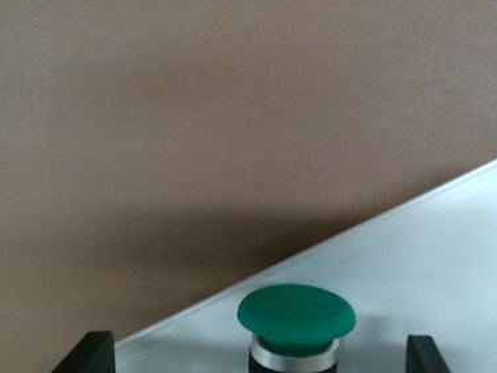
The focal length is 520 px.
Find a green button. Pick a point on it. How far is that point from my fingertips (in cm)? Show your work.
Where the fingertips would meet: pixel (265, 349), depth ≈ 16.4 cm
Green button: pixel (298, 319), depth ≈ 16.7 cm
Ahead = object depth - fingertip depth = 16.7 - 16.4 = 0.3 cm
Right of the fingertips ≈ 1.0 cm
Down from the fingertips ≈ -0.9 cm
Total distance = sqrt(ahead^2 + right^2 + down^2) = sqrt(0.3^2 + 1.0^2 + (-0.9)^2) = 1.4 cm
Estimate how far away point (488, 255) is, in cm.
17.3
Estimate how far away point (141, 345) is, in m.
0.198
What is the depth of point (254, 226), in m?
0.273
